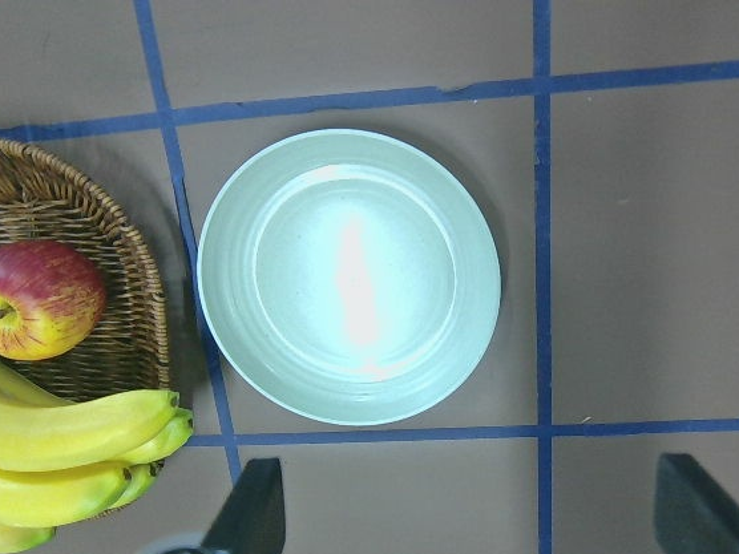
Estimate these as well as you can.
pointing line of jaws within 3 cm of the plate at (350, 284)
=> No.
